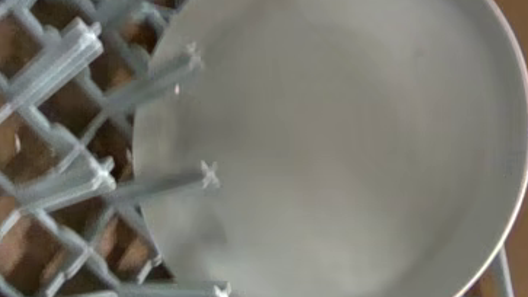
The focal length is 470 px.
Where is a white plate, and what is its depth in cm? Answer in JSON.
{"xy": [354, 111], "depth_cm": 24.2}
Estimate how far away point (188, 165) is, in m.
0.268
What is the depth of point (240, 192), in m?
0.263
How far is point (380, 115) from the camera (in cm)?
23.7
